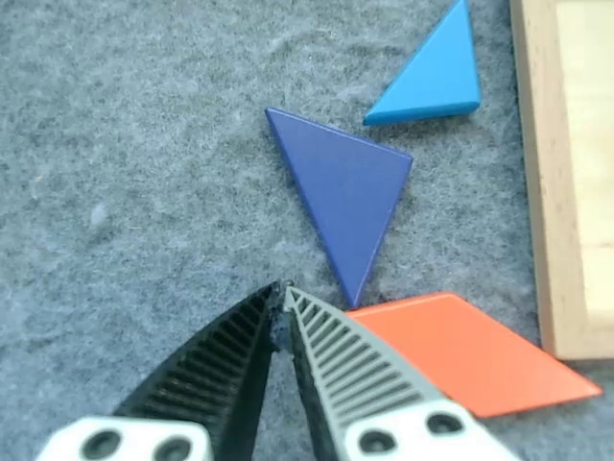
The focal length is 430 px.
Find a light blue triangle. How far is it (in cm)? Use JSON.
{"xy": [436, 72], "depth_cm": 12.7}
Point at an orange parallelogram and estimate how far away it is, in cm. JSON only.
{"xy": [470, 351], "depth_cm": 11.9}
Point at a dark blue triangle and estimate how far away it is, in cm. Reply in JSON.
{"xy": [345, 187], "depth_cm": 12.6}
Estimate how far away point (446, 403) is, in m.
0.077
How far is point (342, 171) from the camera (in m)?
0.127
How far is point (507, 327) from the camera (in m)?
0.129
